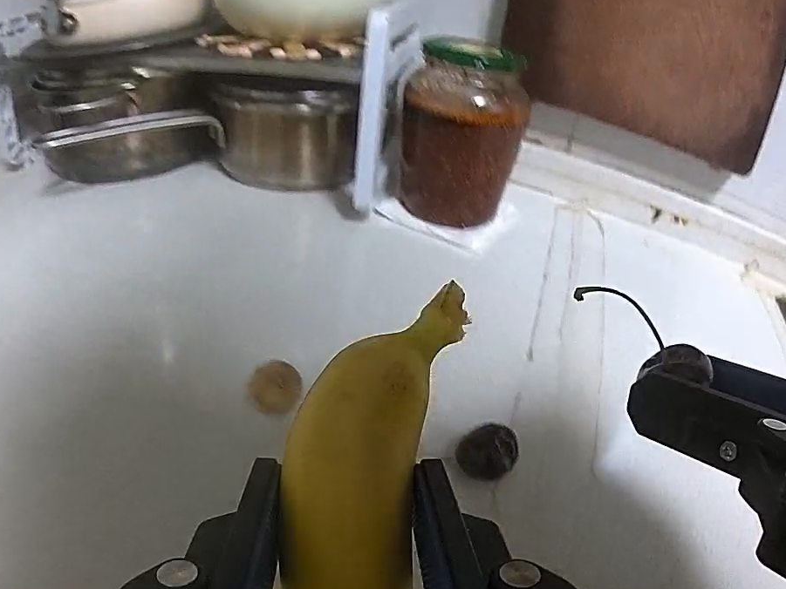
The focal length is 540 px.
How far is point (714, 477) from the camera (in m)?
0.252
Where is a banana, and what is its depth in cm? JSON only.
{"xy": [355, 432], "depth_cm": 11.1}
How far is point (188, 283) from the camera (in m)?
0.349
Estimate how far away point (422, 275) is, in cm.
37.5
